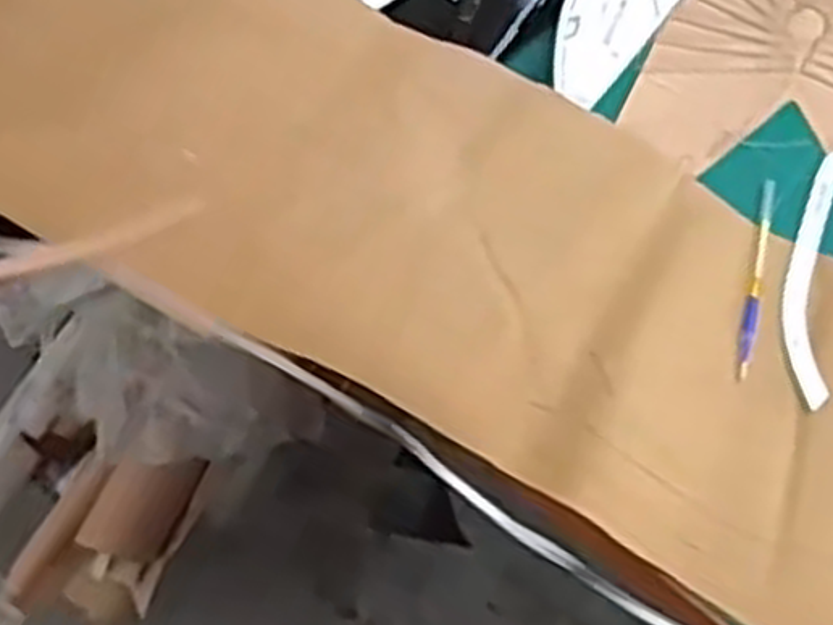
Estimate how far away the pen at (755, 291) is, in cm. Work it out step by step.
Opposite edges: (766, 181), (742, 378)
Physical span across the line of sight: about 11.4 cm
Span in pixels = sqrt((766 - 742)^2 + (378 - 181)^2) = 198 px
Focal length: about 1200 px
Distance from the camera = focal length * physical span / span in pixels = 1200 * 11.4 / 198 = 69.1 cm
